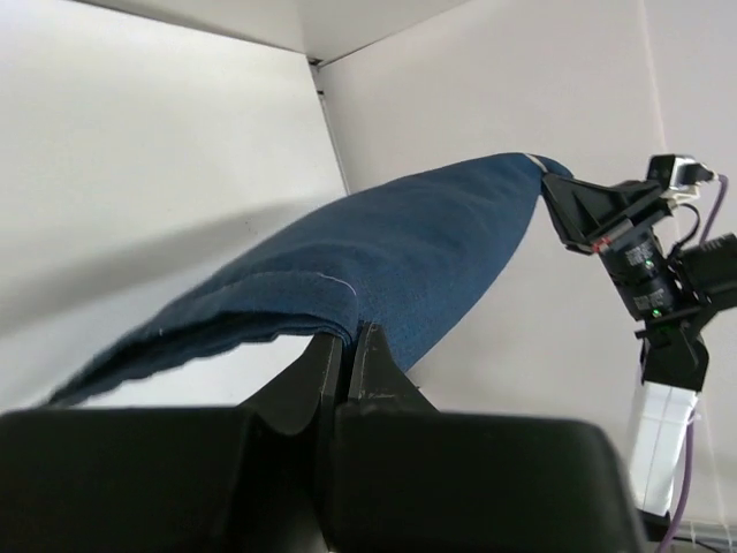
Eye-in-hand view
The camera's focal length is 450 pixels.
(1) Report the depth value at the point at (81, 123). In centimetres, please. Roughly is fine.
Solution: Its depth is about 49 cm.
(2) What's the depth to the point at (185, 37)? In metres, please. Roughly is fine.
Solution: Roughly 0.63 m from the viewpoint.
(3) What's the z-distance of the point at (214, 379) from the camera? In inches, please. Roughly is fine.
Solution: Somewhere near 23 in.
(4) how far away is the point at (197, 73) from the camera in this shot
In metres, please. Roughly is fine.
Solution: Close to 0.64 m.
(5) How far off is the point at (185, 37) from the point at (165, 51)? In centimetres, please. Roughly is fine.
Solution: Around 5 cm.
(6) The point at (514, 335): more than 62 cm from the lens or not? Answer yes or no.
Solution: Yes.
